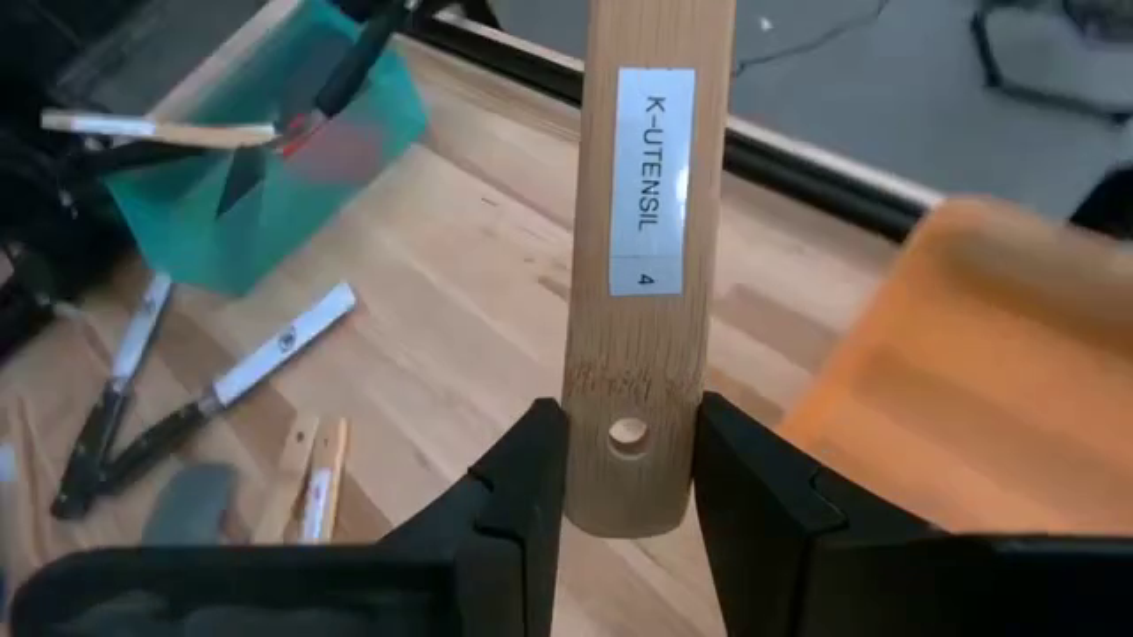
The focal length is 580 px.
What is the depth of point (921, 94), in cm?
138.2
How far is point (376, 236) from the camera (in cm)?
47.0
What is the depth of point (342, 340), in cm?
43.1
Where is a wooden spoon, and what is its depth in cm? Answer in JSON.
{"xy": [647, 213], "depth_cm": 9.3}
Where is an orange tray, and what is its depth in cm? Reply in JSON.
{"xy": [992, 374], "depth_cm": 29.2}
